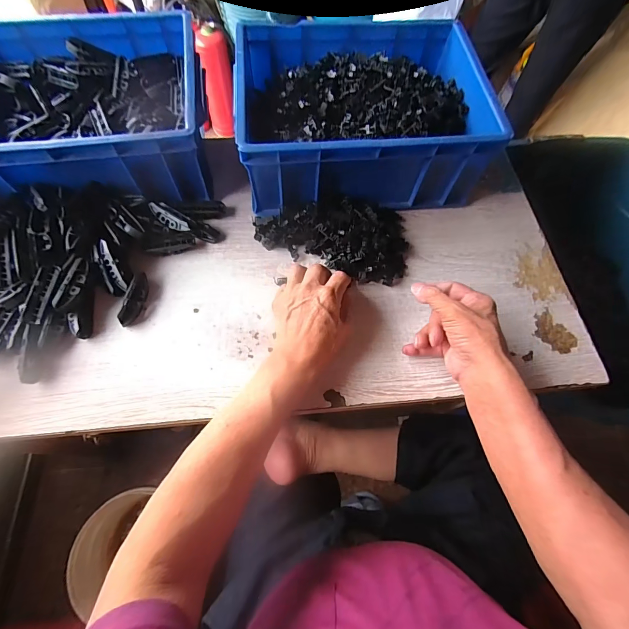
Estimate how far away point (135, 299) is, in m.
0.43
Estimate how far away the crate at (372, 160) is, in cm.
51.7
